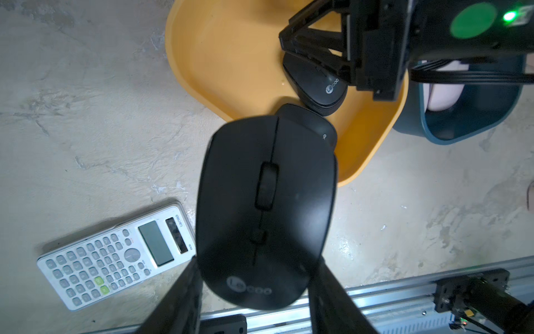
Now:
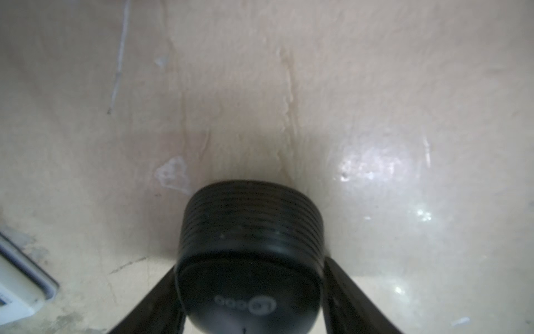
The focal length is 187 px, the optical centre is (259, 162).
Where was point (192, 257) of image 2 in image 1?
moved
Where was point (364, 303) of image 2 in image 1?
on the gripper
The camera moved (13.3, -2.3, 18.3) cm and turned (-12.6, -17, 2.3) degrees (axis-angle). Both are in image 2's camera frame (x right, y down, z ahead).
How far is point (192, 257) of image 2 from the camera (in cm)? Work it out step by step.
In image 1: it moved, so can't triangulate
Estimated depth: about 6.6 cm
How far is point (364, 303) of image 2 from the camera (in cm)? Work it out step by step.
In image 1: it moves with the camera, so can't triangulate
Estimated depth: about 6.6 cm
